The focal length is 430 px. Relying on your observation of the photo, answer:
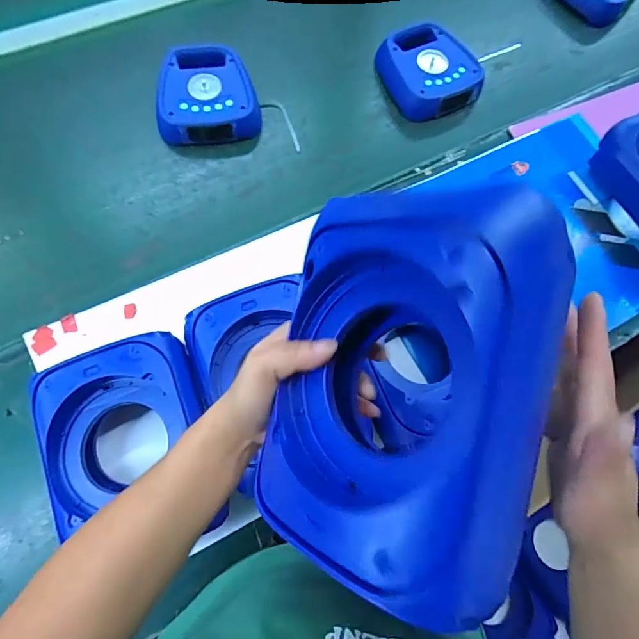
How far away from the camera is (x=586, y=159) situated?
0.680 m

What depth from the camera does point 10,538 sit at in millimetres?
504

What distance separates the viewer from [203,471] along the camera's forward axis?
305 millimetres

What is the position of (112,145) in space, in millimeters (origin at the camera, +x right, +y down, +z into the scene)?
(-328, -276, 676)

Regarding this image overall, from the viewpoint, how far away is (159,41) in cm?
76.2

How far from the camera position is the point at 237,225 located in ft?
2.180

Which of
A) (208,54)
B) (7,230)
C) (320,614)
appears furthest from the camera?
(208,54)

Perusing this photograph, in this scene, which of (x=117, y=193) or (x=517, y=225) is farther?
(x=117, y=193)

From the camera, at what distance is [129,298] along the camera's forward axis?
23.19 inches

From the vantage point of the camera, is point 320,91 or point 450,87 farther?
point 320,91

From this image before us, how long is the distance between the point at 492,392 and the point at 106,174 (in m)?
0.651

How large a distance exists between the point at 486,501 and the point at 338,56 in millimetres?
876

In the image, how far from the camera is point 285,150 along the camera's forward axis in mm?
689

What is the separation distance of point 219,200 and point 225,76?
199 mm

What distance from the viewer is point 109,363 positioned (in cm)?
46.0

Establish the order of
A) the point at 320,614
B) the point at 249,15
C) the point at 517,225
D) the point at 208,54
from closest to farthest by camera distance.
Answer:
the point at 517,225, the point at 320,614, the point at 208,54, the point at 249,15

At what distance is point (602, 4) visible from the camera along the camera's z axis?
771 millimetres

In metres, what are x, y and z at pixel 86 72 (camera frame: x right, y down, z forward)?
(-0.395, -0.419, 0.725)

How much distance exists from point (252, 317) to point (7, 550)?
15.64 inches

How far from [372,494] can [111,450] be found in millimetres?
392

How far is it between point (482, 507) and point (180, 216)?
57.9cm

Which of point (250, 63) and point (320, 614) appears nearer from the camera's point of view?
point (320, 614)

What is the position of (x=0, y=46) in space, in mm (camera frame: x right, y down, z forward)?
(-512, -439, 686)
